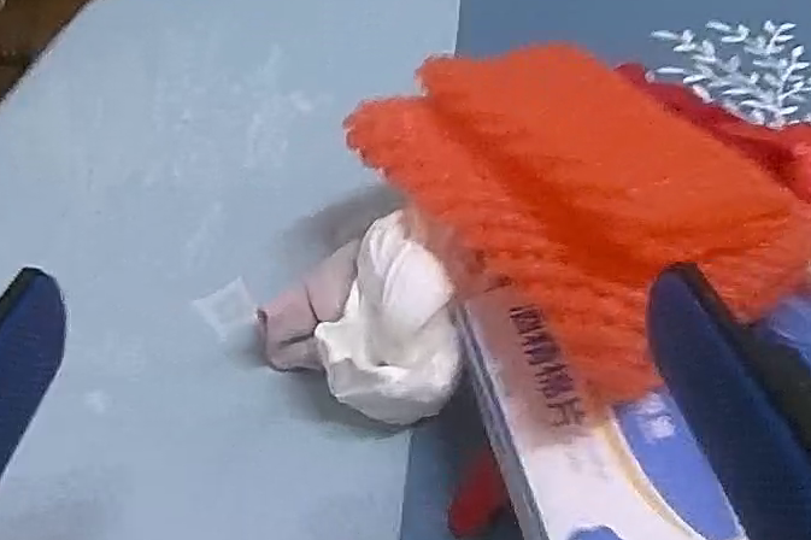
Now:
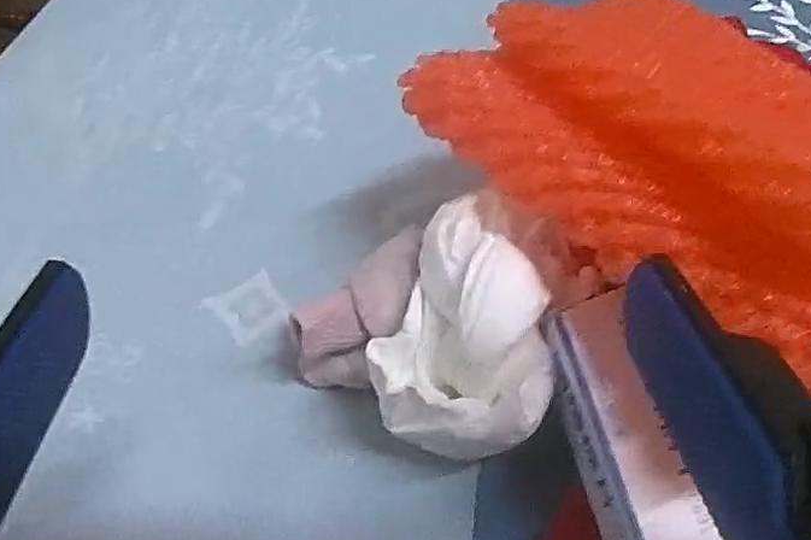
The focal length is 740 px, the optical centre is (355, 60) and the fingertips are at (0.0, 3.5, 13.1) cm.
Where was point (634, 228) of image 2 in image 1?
[508, 235]
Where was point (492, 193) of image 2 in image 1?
[413, 210]
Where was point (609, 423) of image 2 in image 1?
[499, 387]
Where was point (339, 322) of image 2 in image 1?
[296, 312]
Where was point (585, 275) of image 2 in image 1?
[485, 273]
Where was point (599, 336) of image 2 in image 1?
[491, 320]
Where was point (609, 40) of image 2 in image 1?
[509, 89]
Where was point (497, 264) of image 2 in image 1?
[412, 264]
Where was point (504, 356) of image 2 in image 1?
[418, 333]
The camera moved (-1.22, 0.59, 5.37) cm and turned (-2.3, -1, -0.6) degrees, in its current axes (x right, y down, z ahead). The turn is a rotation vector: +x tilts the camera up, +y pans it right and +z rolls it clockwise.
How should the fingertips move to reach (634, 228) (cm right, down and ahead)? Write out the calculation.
In image 1: (508, 235)
Lens distortion: too large to triangulate
Depth ≈ 13.9 cm
Right of the camera ≈ 5.6 cm
Down from the camera ≈ 3.4 cm
Offset = (right, down, depth) - fingertips = (5.6, 3.4, 13.9) - (0.0, 3.5, 13.1) = (5.6, -0.1, 0.8) cm
Between the fingers? no
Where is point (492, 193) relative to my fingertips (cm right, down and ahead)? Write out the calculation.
In image 1: (413, 210)
Lens distortion: small
Without the rotation = (413, 210) rotated by (2.3, 1, 0.6) degrees = (424, 180)
Disparity in x = 424 - 492 = -68 px
Pixels from centre = 424 - 355 = 69 px
Depth = (focal length · move right - pixels from centre · move ahead) / disparity = (740 · (-1.22) - 69 · 5.37) / (-68) = (-902.8 - 370.53) / (-68) = -1273.33 / (-68) = 18.7 cm
Right of the camera = (x - centre x) · depth / focal length = (492 - 355) · 18.7 / 740 = 3.5 cm
Down from the camera = (y - centre y) · depth / focal length = (193 - 60) · 18.7 / 740 = 3.4 cm
Offset = (right, down, depth) - fingertips = (3.5, 3.4, 18.7) - (0.0, 3.5, 13.1) = (3.5, -0.1, 5.6) cm
Between the fingers? no
